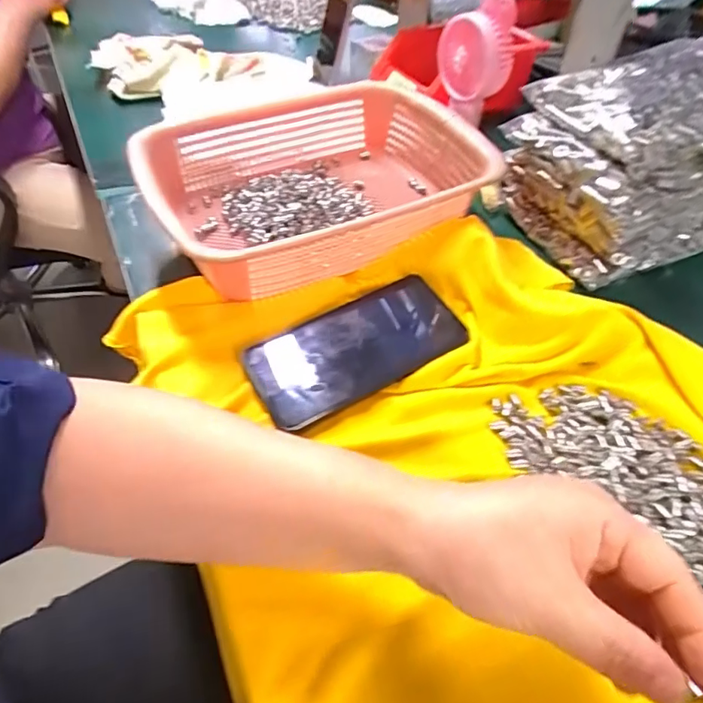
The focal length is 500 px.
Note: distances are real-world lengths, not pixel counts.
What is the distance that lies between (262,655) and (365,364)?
7.51 inches

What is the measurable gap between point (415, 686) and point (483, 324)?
9.93 inches

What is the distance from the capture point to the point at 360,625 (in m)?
0.261

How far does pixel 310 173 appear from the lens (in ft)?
1.752

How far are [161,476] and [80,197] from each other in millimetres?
874

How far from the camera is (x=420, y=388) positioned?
1.190 ft

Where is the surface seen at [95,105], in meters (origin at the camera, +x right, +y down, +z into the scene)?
(-0.354, -0.340, 0.687)

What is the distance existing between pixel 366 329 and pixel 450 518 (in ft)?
0.653

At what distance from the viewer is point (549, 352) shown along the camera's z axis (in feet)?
1.245

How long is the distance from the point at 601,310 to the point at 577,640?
0.894 feet

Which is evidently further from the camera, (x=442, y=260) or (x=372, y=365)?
(x=442, y=260)

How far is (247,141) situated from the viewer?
0.498 meters

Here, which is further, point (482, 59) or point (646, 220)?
point (482, 59)

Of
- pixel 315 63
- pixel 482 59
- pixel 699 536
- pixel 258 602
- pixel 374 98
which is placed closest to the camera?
pixel 258 602

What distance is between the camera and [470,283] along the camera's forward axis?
397 millimetres

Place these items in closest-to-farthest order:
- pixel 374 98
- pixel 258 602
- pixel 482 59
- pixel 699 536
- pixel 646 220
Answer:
pixel 258 602, pixel 699 536, pixel 646 220, pixel 482 59, pixel 374 98

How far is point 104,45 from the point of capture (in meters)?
0.701

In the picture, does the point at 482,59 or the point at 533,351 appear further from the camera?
the point at 482,59

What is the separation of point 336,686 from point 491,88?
51.6 cm

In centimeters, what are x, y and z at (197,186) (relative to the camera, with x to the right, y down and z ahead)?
(-15.5, -16.6, 49.8)

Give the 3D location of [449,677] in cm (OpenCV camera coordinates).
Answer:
(5.0, 16.4, 25.0)

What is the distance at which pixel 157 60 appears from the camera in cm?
67.6

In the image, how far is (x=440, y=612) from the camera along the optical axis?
26.8cm
